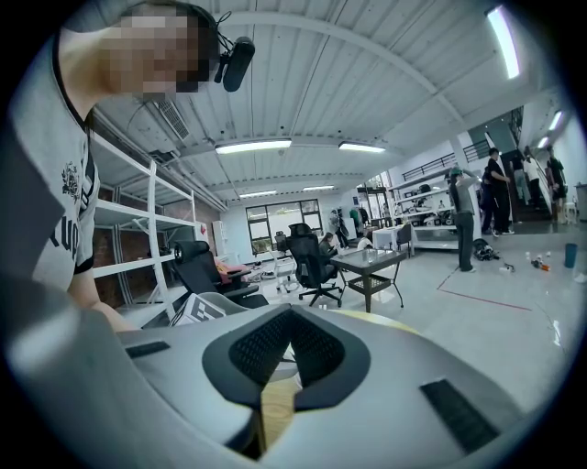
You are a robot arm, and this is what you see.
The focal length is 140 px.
Q1. How much distance separates the camera from the spot at (381, 179)? (in m)
A1. 4.56

Q2. How far is the spot at (362, 114) from the spot at (284, 181)? (in m)
A2. 2.60

Q3. How far does the camera sit from the black office chair at (307, 260)? (in m)
If something is missing from the image, reply "unknown".
A3. 1.59

